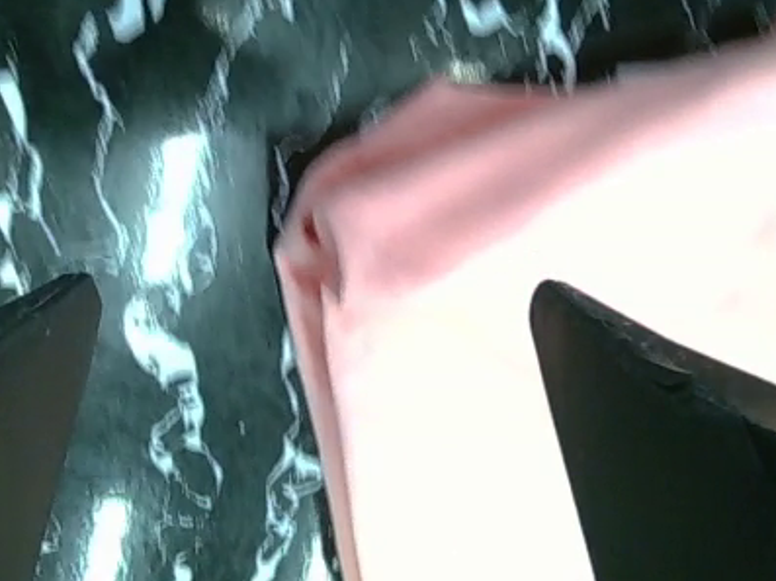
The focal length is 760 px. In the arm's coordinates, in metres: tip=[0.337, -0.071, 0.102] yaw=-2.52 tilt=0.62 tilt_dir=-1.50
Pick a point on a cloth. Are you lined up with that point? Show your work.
Cloth: at (726, 194)
Going straight down, the gripper lands at: (210, 163)
Gap right in the image ≈ 0.173 m
Gap up in the image ≈ -0.018 m
Image right, in the arm's axes = (cos(yaw), sin(yaw)) = (cos(-2.52), sin(-2.52)) = (-0.813, -0.582)
Image up, in the arm's axes = (-sin(yaw), cos(yaw)) = (0.582, -0.813)
Move = gap right × image right + gap up × image up = 0.173 × (-0.813, -0.582) + (-0.018) × (0.582, -0.813) = (-0.151, -0.086) m
Target = tip + move = (0.337, -0.071) + (-0.151, -0.086) = (0.186, -0.157) m
Distance to move = √((-0.151)² + (-0.086)²) = 0.174 m
Lined up (within 0.02 m)? 0.174 ≥ 0.02, so no
